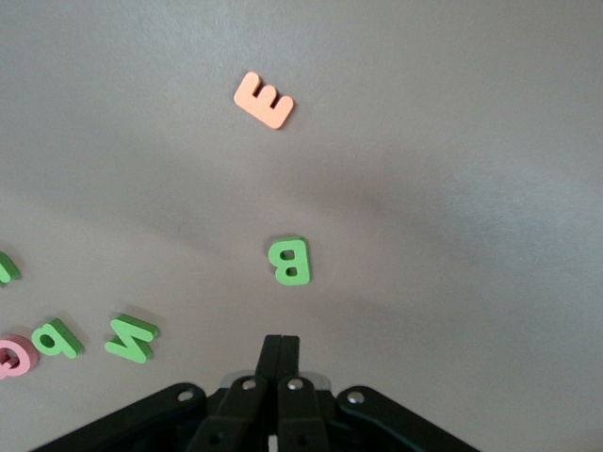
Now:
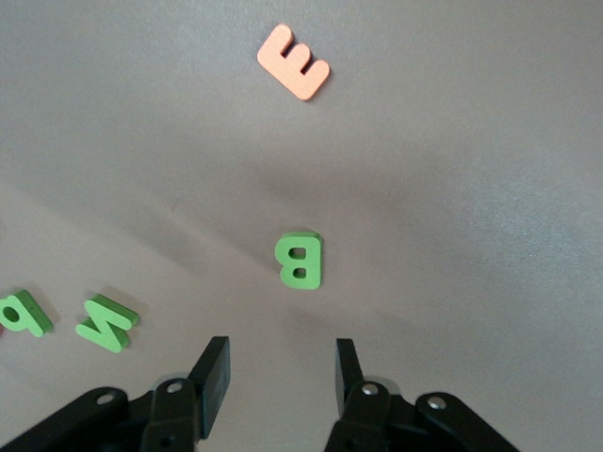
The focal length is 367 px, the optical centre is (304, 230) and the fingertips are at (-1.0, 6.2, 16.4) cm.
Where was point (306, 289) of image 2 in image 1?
[299, 285]
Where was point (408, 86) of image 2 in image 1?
[359, 107]
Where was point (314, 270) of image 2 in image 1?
[303, 268]
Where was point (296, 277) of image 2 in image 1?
[289, 275]
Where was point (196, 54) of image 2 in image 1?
[184, 102]
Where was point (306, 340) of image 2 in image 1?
[305, 330]
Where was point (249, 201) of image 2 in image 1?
[241, 216]
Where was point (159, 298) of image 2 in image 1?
[174, 310]
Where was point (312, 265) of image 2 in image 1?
[301, 263]
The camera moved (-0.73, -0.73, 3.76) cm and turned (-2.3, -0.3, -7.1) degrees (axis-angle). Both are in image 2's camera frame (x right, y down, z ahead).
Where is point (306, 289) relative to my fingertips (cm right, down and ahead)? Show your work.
In image 1: (299, 285)
Lens distortion: small
Without the rotation = (299, 285) rotated by (2.3, 0.3, 7.1) degrees = (295, 269)
Shift in y = 269 - 289 = -20 px
Pixels from centre = 269 - 230 = 39 px
Depth = (focal length * move down - pixels from centre * move ahead) / shift = (367 * (-0.73) - 39 * 3.76) / (-20) = (-267.91 - 146.64) / (-20) = -414.55 / (-20) = 20.7 cm
Right of the camera = (x - centre x) * depth / focal length = (306 - 304) * 20.7 / 367 = 0.1 cm
Down from the camera = (y - centre y) * depth / focal length = (289 - 230) * 20.7 / 367 = 3.3 cm
From the fingertips = (right, down, depth) - fingertips = (0.1, 3.3, 20.7) - (-1.0, 6.2, 16.4) = (1.1, -2.9, 4.3) cm
Between the fingers? no
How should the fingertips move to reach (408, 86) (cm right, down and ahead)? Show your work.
In image 1: (359, 107)
Lens distortion: small
Without the rotation = (359, 107) rotated by (2.3, 0.3, 7.1) degrees = (378, 98)
Shift in x = 378 - 408 = -30 px
Pixels from centre = 378 - 304 = 74 px
Depth = (focal length * move right - pixels from centre * move ahead) / shift = (367 * (-0.73) - 74 * 3.76) / (-30) = (-267.91 - 278.24) / (-30) = -546.15 / (-30) = 18.2 cm
Right of the camera = (x - centre x) * depth / focal length = (408 - 304) * 18.2 / 367 = 5.2 cm
Down from the camera = (y - centre y) * depth / focal length = (86 - 230) * 18.2 / 367 = -7.1 cm
From the fingertips = (right, down, depth) - fingertips = (5.2, -7.1, 18.2) - (-1.0, 6.2, 16.4) = (6.2, -13.3, 1.8) cm
Between the fingers? no
